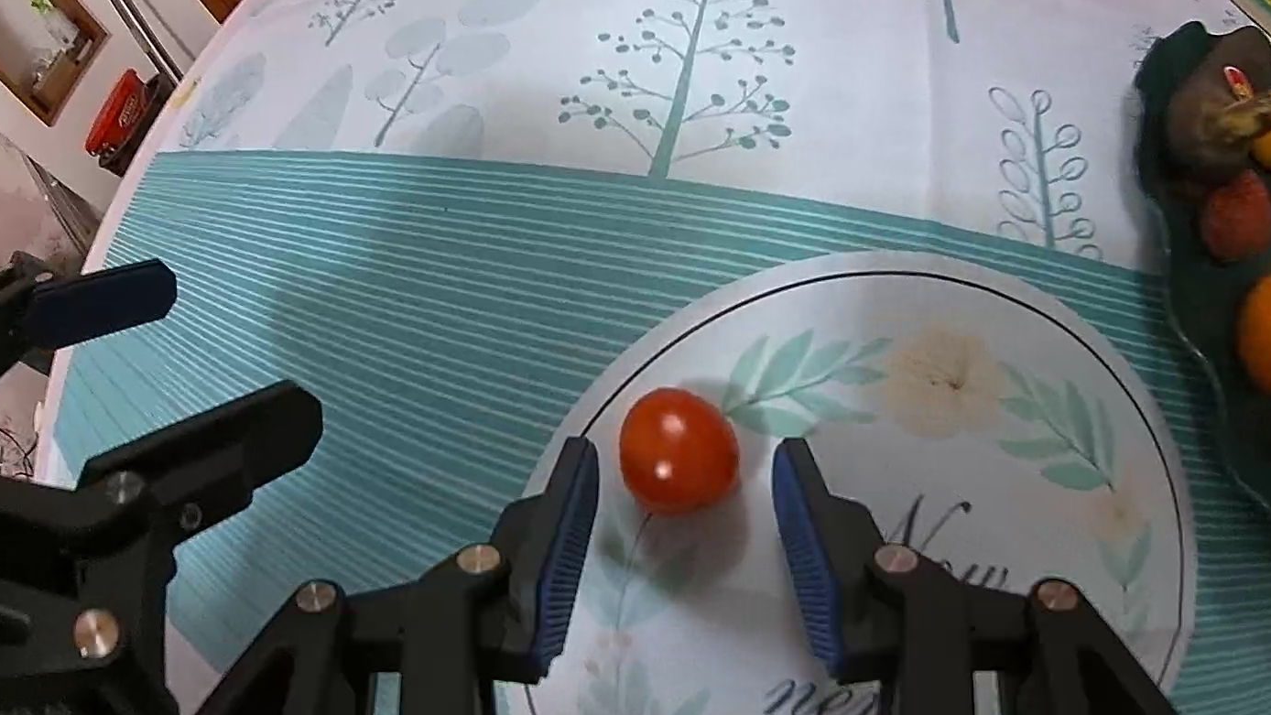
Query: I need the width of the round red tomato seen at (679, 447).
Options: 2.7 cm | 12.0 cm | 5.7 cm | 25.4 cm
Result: 2.7 cm
